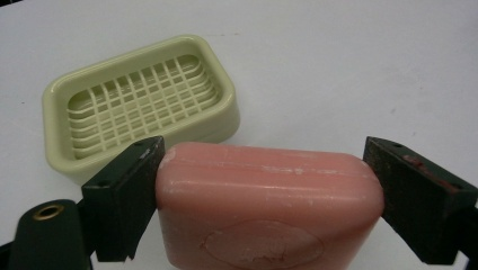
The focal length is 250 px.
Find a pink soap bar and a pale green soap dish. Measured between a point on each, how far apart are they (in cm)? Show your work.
Pink soap bar: pixel (265, 207), depth ~ 7.1 cm
Pale green soap dish: pixel (140, 104), depth ~ 18.1 cm
Gap across the image ~ 9.2 cm
Depth gap = 18.1 - 7.1 = 11.0 cm
Total distance = sqrt(gap across the image**2 + depth gap**2) = sqrt(9.2**2 + 11.0**2) = 14.3 cm
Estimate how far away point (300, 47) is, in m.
0.23
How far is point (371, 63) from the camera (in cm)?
21.2
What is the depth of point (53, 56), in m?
0.23
